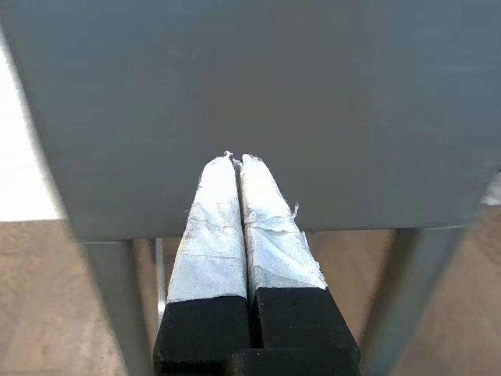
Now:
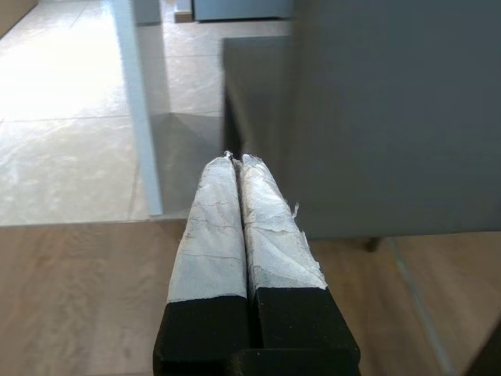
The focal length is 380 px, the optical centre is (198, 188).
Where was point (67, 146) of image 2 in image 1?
[20, 145]
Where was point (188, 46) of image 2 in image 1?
hidden
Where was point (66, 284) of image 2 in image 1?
out of view
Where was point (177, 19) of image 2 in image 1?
hidden
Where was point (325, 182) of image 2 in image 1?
[90, 181]
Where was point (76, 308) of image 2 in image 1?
[2, 304]
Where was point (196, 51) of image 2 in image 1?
hidden
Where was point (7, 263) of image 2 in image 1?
out of view
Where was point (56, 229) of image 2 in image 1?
out of view
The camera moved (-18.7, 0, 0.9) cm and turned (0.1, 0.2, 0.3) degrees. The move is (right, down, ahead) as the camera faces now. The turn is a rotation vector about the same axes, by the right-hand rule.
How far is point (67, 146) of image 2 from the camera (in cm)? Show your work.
Match in image 1: (20, 145)
Lens distortion: small
With the camera's turn undone = (20, 145) rotated by (-0.1, -0.2, -0.3) degrees = (18, 147)
Parallax in x = 18 - 67 = -49 px
Pixels from centre = 18 - 198 = -180 px
Depth = (focal length × move right - pixels from centre × move ahead) / parallax = (380 × (-18.7) - (-180) × 0.9) / (-49) = (-7106 - (-162)) / (-49) = -6944 / (-49) = 141.7 cm
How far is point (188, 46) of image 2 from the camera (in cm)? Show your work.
Match in image 1: hidden, so can't triangulate
Estimated depth ≈ 211.4 cm
